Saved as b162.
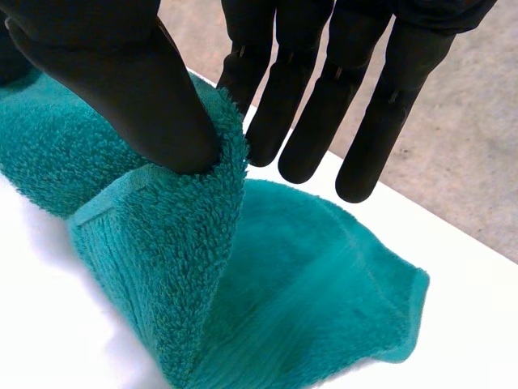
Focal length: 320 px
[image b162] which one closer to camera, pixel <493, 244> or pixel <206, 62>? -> pixel <493, 244>
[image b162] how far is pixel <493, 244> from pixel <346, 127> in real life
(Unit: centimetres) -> 34.8 cm
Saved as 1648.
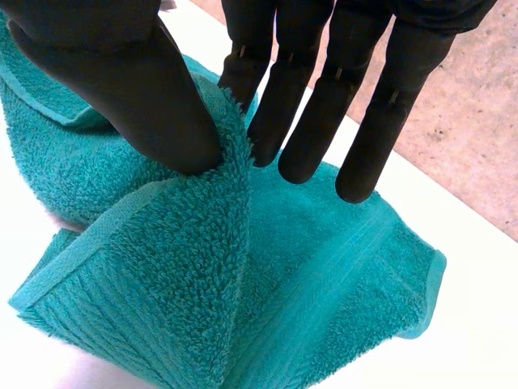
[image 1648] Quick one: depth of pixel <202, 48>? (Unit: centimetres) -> 58.1 cm
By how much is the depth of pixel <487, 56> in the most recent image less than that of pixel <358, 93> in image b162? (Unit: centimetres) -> 11.6 cm
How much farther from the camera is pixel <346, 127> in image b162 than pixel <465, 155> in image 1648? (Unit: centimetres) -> 9.5 cm
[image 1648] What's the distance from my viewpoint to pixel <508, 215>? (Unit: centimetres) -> 55.8 cm
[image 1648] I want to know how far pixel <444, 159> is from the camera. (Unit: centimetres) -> 59.7 cm
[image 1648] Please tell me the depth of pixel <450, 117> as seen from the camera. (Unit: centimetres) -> 57.6 cm
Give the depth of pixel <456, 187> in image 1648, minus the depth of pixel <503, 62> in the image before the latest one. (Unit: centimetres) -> 7.8 cm
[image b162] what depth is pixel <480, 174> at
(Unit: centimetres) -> 56.5 cm
